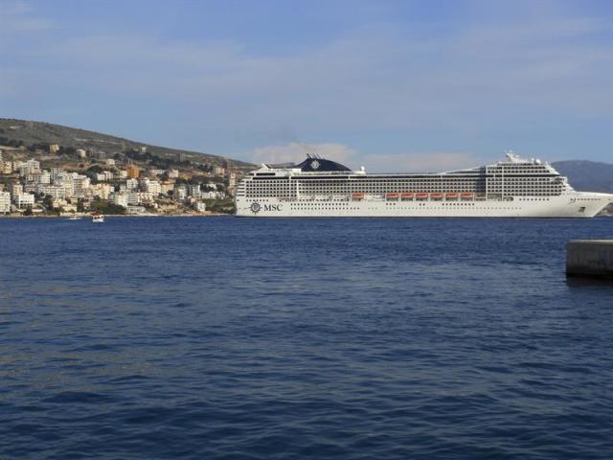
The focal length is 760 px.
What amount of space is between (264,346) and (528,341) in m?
6.03

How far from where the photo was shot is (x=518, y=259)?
138ft

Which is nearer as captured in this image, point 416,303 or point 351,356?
point 351,356

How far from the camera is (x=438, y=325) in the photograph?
63.8 ft

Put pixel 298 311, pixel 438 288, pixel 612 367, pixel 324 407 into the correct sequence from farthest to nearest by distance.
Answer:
pixel 438 288 → pixel 298 311 → pixel 612 367 → pixel 324 407

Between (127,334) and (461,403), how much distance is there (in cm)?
939

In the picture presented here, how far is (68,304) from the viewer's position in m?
24.3

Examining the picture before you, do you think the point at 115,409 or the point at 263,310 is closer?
the point at 115,409

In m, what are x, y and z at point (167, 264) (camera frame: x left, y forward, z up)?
(7.55, 40.91, -1.84)

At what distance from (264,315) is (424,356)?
6.83m

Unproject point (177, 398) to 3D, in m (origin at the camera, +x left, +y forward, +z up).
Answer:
(2.14, 12.52, -2.79)

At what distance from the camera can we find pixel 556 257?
43.8 m

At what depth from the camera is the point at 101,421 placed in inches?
445

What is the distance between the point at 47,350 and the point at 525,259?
1227 inches

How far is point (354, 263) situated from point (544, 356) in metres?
24.0

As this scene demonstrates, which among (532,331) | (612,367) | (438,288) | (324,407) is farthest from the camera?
(438,288)

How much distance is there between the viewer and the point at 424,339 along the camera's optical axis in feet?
57.0

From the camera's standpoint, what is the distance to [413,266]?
37000 millimetres

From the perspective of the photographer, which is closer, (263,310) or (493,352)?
(493,352)

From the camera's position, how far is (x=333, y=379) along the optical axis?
13.7 metres

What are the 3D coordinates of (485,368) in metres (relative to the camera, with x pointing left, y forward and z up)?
(-3.44, 14.55, -2.67)

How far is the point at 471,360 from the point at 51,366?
8420 millimetres

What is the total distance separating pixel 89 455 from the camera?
988 cm
